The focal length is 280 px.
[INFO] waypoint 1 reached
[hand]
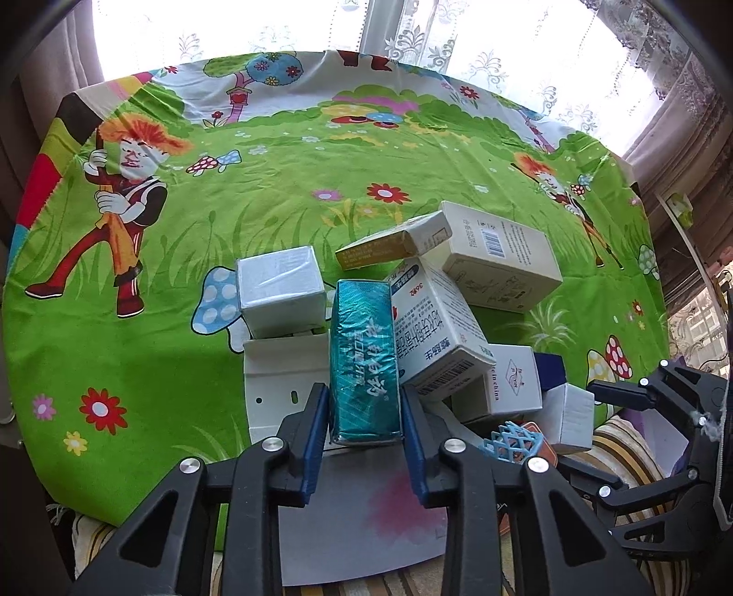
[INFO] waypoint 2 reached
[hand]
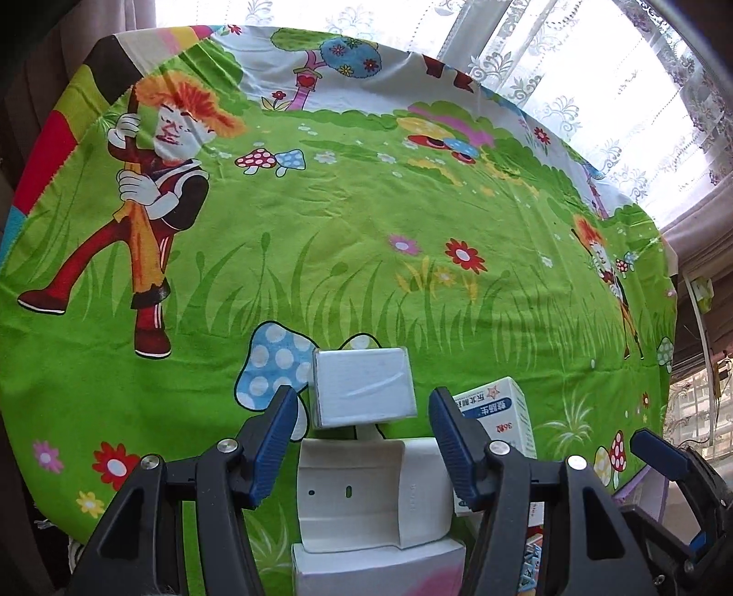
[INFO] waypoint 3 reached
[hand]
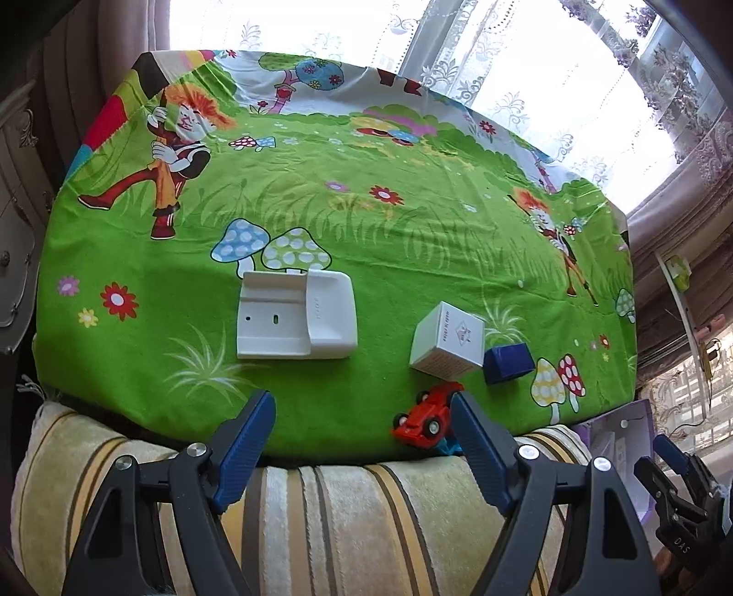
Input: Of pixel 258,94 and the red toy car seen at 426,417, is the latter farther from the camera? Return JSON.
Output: {"value": false}
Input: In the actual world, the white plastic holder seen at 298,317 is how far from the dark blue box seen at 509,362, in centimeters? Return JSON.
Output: {"value_cm": 17.6}
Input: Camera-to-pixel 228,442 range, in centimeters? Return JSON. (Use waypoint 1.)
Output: {"value_cm": 13.5}
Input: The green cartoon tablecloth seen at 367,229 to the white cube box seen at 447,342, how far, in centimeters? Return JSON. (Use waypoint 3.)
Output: {"value_cm": 14.2}
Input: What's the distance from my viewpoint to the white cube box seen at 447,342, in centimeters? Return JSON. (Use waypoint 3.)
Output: {"value_cm": 18.3}
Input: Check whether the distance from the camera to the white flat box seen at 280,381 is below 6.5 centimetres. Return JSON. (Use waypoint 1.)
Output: {"value": false}
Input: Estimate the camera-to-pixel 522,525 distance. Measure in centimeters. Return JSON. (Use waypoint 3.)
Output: {"value_cm": 4.3}
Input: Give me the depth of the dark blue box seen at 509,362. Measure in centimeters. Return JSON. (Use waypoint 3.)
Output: {"value_cm": 21.5}
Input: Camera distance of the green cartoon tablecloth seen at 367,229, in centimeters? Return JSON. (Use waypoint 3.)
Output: {"value_cm": 26.7}
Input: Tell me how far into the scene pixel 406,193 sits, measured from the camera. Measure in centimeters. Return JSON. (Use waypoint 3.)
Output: {"value_cm": 31.7}
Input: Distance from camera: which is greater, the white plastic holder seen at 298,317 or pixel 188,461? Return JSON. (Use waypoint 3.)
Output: {"value": "white plastic holder seen at 298,317"}
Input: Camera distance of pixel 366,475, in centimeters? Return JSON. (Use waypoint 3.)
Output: {"value_cm": 14.9}
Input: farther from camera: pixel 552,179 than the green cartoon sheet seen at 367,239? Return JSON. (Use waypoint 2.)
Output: {"value": true}
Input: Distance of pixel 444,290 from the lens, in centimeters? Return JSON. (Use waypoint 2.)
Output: {"value_cm": 20.4}
